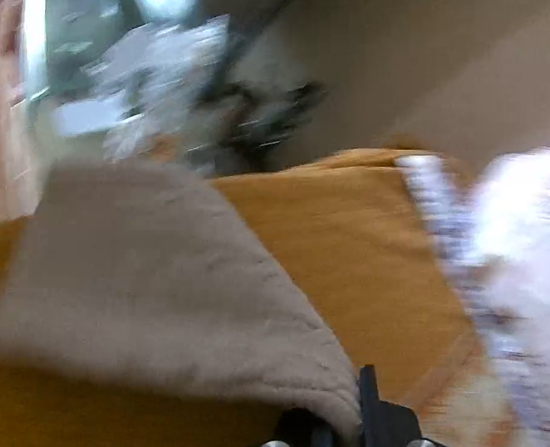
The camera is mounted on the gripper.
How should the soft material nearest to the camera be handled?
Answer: Gently, without pulling sharply.
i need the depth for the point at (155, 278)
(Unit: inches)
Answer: 4.4 inches
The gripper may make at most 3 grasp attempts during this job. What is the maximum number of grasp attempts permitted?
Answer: A maximum of 3 grasp attempts is permitted.
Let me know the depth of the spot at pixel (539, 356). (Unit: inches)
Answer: 9.8 inches
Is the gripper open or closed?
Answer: The gripper appears to be closed on the edge of a piece of fabric.
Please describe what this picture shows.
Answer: The blurry picture shows a greyish-brown piece of fabric at the gripper, in front of an orange-brown surface, with a white item at the right and assorted clutter in the background.
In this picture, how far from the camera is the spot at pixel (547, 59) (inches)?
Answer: 13.8 inches
